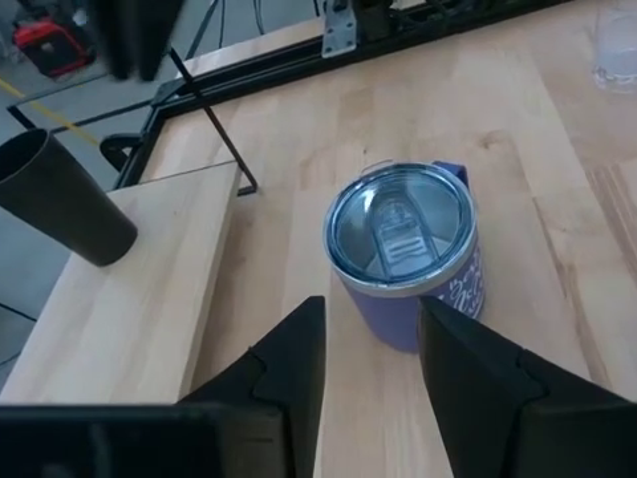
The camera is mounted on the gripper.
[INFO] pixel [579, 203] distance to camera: 13.8 in
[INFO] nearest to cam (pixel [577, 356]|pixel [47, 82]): Pixel [577, 356]
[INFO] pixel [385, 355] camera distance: 13.1 in
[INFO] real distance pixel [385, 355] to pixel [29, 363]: 12.9 in
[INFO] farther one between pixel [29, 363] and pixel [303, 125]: Pixel [303, 125]
